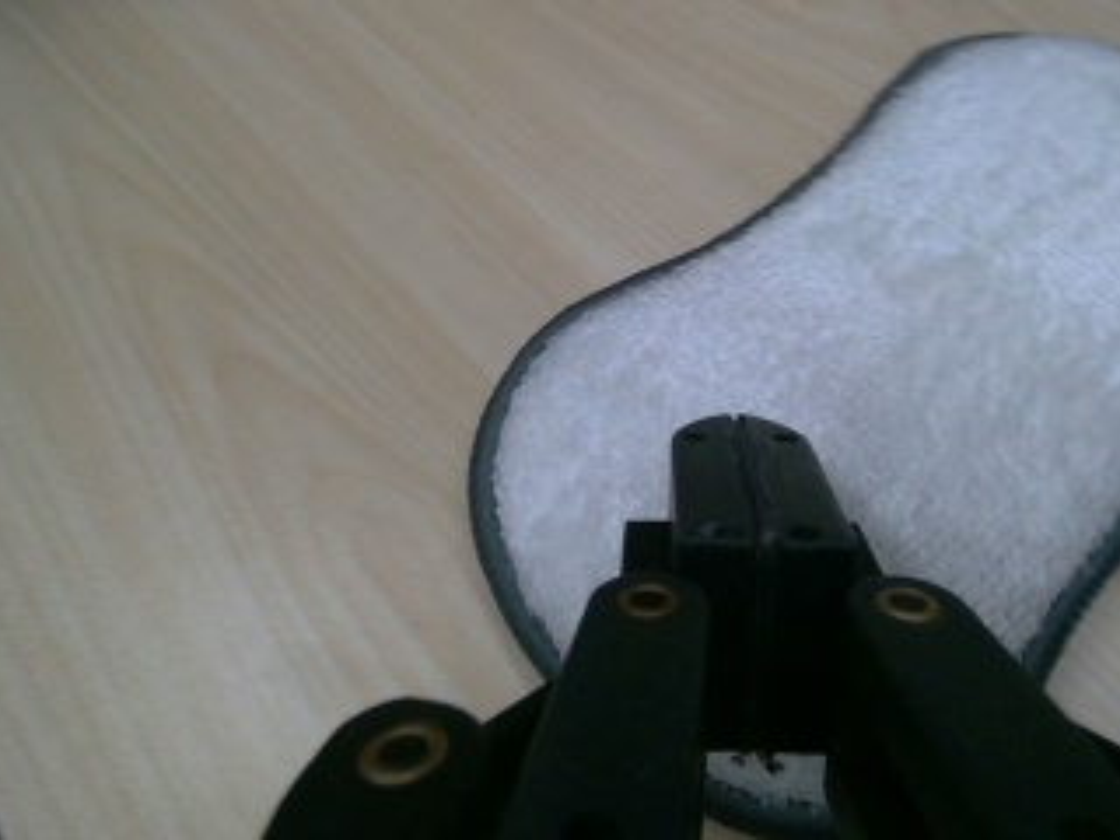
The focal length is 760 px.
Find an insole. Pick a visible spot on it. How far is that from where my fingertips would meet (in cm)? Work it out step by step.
Where the fingertips would meet: at (716, 464), depth ≈ 11.2 cm
Insole: at (1051, 292), depth ≈ 14.3 cm
Ahead = object depth − fingertip depth = 14.3 − 11.2 = 3.1 cm
Right of the fingertips ≈ 6.6 cm
Down from the fingertips ≈ -3.1 cm
Straight-line distance = √(ahead² + right² + down²) = √(3.1² + 6.6² + (-3.1)²) = 7.9 cm
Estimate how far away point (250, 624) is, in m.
0.132
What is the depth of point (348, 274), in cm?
16.4
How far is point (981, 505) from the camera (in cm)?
11.8
